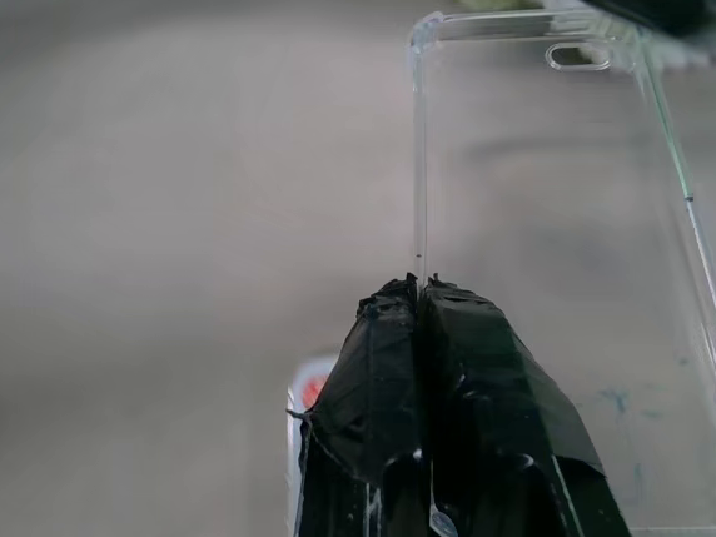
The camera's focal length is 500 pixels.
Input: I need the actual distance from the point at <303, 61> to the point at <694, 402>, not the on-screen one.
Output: 16.4 cm
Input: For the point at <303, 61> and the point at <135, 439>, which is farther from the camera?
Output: the point at <303, 61>
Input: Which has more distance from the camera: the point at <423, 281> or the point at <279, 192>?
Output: the point at <279, 192>
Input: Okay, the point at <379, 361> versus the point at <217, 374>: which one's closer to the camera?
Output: the point at <379, 361>
